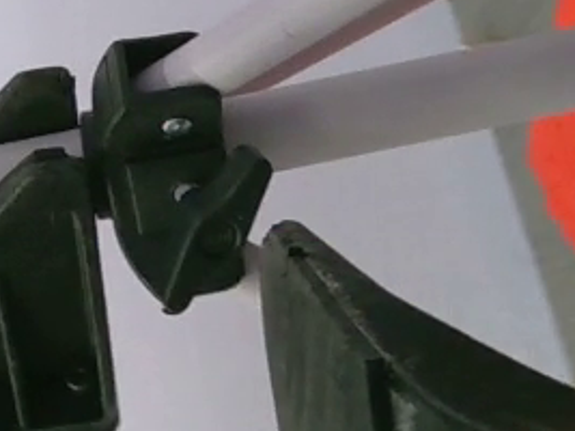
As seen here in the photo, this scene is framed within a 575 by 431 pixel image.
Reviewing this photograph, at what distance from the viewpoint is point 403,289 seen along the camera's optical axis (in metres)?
0.789

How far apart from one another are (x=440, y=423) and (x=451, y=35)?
77.1 centimetres

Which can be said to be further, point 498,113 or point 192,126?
point 498,113

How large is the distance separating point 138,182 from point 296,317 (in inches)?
2.96

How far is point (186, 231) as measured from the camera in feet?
0.611

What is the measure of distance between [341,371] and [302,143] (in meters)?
0.110

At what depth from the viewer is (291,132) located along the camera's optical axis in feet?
0.676

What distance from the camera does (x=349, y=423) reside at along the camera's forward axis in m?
0.099

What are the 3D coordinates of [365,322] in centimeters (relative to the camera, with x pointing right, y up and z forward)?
(0.8, -1.1, 10.4)

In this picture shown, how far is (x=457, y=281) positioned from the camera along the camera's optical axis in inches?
31.28

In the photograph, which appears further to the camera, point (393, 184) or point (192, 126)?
point (393, 184)

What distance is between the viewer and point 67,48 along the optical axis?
816 mm

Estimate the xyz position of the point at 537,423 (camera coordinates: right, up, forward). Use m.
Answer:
(0.018, -0.016, 0.077)

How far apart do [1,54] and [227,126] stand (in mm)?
668

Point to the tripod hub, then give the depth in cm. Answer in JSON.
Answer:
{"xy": [177, 175], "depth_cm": 19.2}

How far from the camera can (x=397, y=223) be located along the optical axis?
0.801 metres

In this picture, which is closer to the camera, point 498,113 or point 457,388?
point 457,388

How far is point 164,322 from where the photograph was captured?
0.761m
